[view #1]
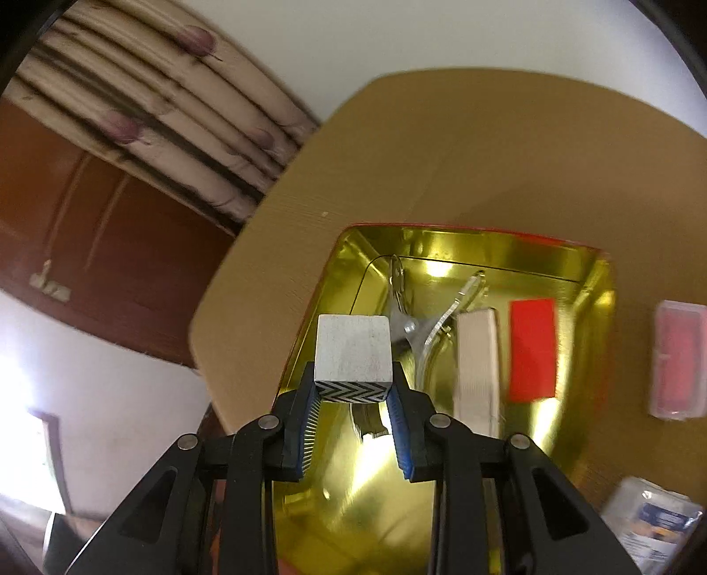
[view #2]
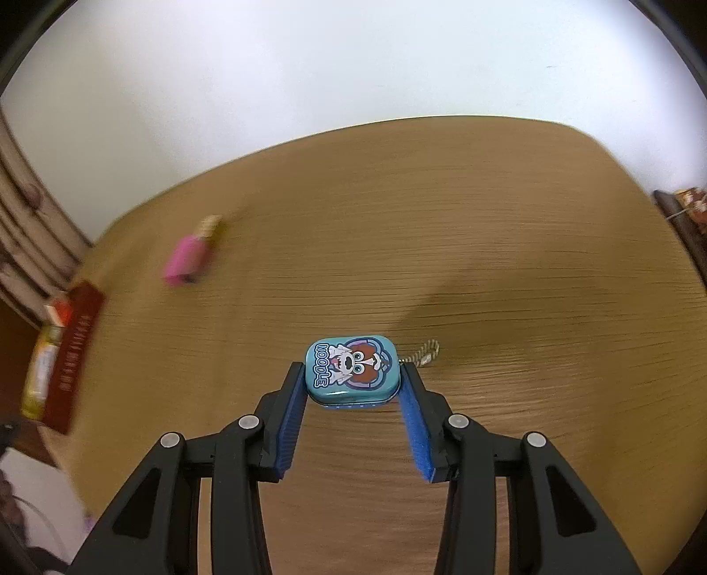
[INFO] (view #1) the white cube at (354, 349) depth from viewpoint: 102 millimetres
